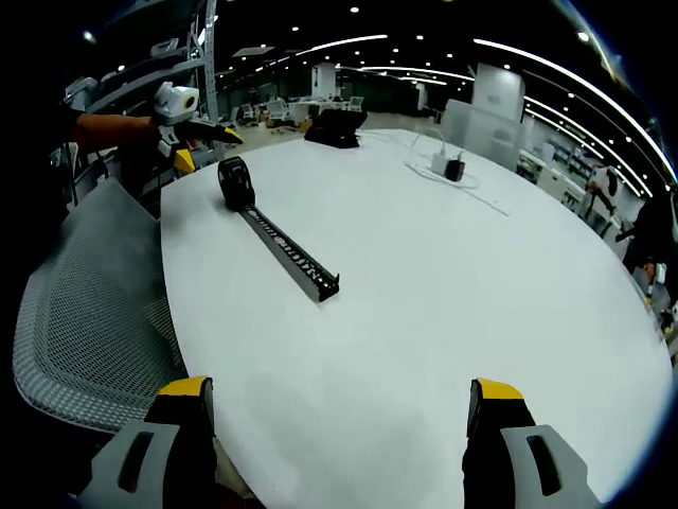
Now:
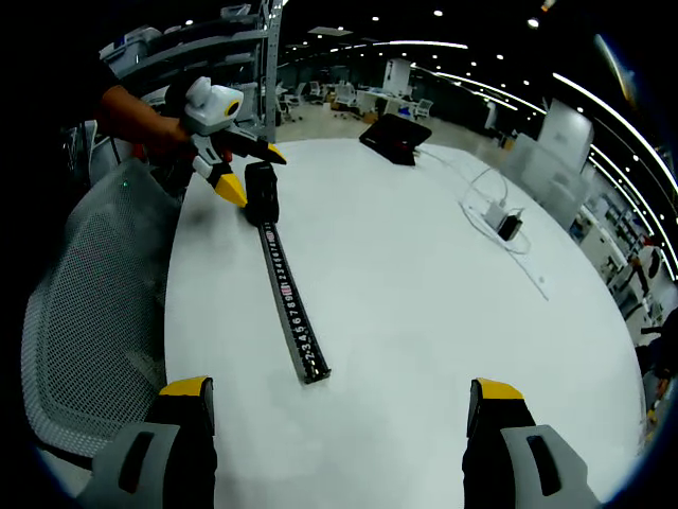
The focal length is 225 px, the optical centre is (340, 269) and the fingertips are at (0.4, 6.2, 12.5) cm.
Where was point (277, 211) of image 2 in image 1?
[253, 197]
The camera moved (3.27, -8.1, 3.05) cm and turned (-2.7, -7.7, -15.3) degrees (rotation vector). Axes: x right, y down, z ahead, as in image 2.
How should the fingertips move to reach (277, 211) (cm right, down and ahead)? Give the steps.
In image 1: (253, 197)
Lens distortion: too large to triangulate
Depth ≈ 31.8 cm
Right of the camera ≈ -9.5 cm
Down from the camera ≈ -8.6 cm
Offset = (right, down, depth) − fingertips = (-9.5, -8.6, 31.8) − (0.4, 6.2, 12.5) = (-9.9, -14.8, 19.3) cm
Would closing now pinch that exact spot? no
